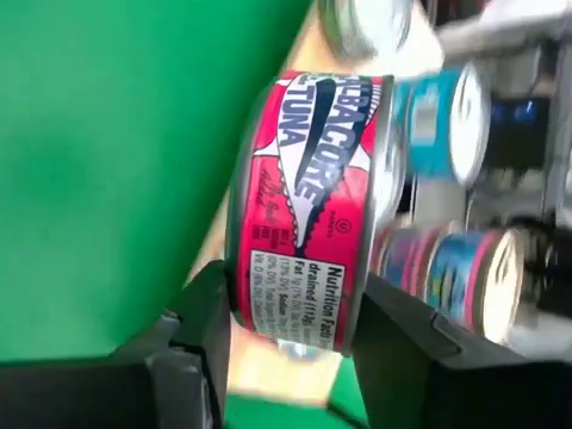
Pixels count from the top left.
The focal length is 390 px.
Input: What margin of depth does the point at (153,268) have over the red tin at (312,196)? Reply in plain English.
Output: Looks like 19.0 cm.
Input: Let me know the depth of the point at (482,250). Reply in plain English.
Output: Roughly 28.1 cm from the viewpoint.
Input: Could you work out the distance between the point at (149,262) and the red tin at (312,196)? Reply in plain English.
Output: Roughly 21.8 cm.
